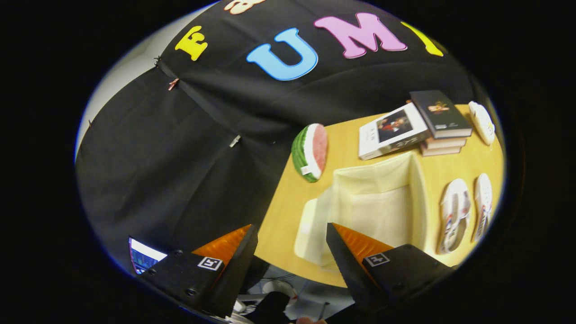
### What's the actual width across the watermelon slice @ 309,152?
It's about 15.2 centimetres across.

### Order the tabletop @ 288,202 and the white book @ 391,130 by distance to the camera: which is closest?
the white book

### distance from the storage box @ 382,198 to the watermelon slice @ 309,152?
It comes to 33.3 centimetres.

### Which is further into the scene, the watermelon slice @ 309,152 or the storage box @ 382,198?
The watermelon slice is farther.

